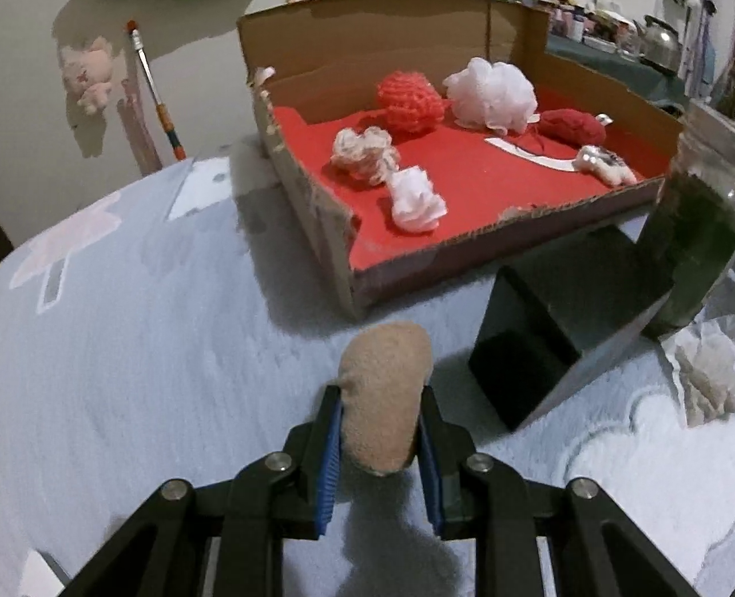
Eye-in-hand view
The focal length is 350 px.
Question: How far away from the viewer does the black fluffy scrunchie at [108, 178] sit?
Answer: This image doesn't seem to have a black fluffy scrunchie in it.

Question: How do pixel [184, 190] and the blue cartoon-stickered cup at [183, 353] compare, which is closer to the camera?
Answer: No blue cartoon-stickered cup in view, so I can't say.

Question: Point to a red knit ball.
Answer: [410, 98]

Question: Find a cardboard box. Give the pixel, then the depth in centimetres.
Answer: [320, 209], 13.5 centimetres

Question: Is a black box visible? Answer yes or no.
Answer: Yes

